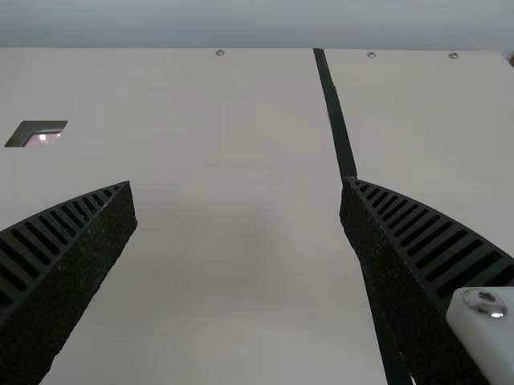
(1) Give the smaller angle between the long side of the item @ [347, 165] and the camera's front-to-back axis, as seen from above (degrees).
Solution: 0
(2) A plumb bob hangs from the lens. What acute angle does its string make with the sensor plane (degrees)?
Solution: 52
